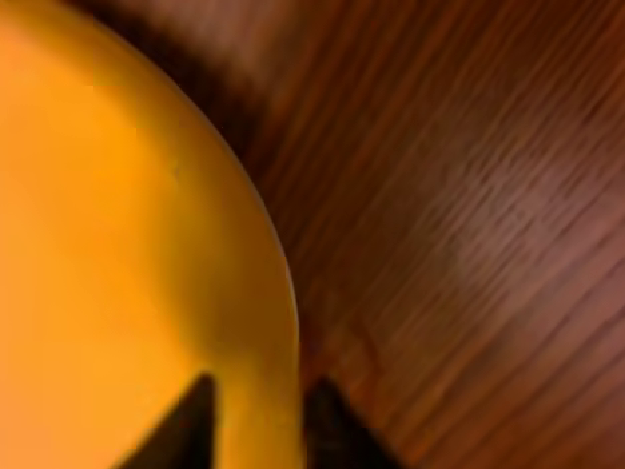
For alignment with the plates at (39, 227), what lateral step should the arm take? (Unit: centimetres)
6.2 cm to the left
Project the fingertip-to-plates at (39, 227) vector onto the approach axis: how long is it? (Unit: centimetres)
3.9 cm
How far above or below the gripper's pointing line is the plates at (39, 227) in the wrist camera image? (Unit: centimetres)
2.4 cm up
